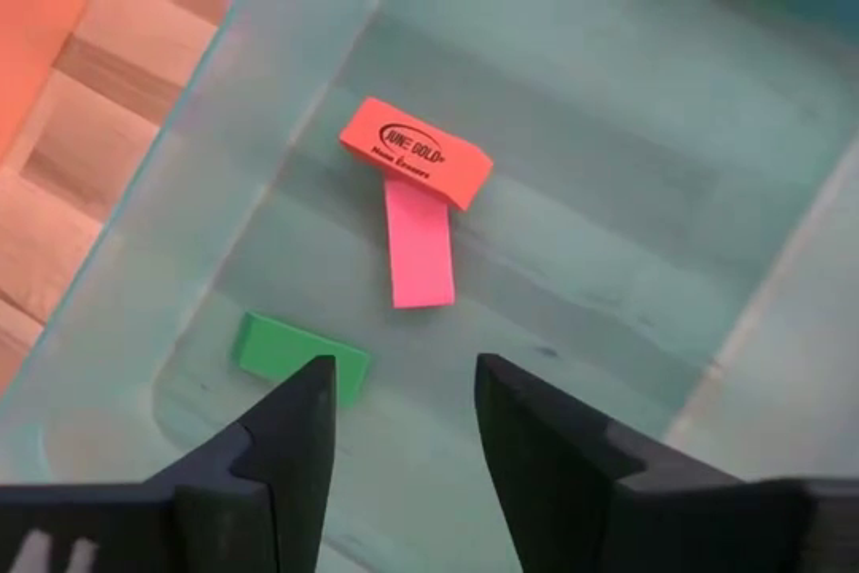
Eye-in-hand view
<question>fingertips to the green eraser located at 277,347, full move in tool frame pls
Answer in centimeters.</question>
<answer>In the end effector's own frame, reaching the green eraser located at 277,347 takes a move of 4.1 cm to the left, 2.9 cm down and 6.9 cm forward.</answer>
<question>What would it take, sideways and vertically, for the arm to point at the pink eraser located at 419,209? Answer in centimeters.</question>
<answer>The offset is 0.9 cm to the right and 1.8 cm up.</answer>
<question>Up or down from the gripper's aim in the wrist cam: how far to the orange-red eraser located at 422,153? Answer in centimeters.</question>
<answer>Go 3.7 cm up.</answer>
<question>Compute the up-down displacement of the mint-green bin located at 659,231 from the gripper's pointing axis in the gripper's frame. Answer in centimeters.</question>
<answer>Looks like 1.1 cm up.</answer>
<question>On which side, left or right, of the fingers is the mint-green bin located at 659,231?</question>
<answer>Looks like right.</answer>
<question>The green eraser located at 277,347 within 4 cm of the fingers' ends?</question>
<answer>no</answer>
